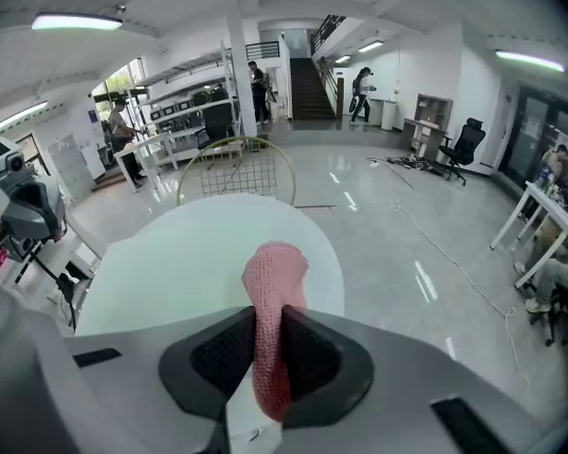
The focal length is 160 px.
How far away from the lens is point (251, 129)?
2.83 m

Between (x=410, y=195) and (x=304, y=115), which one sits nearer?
(x=410, y=195)

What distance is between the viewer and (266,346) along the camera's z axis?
0.09m

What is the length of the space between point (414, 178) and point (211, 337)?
2.83 meters

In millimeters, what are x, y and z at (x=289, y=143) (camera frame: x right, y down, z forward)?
(131, -1755, 3143)

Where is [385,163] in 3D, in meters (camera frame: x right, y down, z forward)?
(1.693, -1.044, 2.344)

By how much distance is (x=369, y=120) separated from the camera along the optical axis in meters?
3.63

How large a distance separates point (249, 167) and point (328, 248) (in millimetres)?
2296

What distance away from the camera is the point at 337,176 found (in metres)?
1.99

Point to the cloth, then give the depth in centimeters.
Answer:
[274,272], 10.9 centimeters

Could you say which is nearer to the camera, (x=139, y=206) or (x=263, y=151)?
(x=139, y=206)

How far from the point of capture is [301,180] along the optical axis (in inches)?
76.39

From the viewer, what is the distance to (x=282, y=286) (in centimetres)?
10.6

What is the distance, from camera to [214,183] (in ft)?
6.57

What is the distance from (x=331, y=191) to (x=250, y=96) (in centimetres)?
240.2

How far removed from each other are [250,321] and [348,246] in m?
1.18

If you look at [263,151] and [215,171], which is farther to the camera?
[263,151]

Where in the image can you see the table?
(184, 256)

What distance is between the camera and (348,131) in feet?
10.01
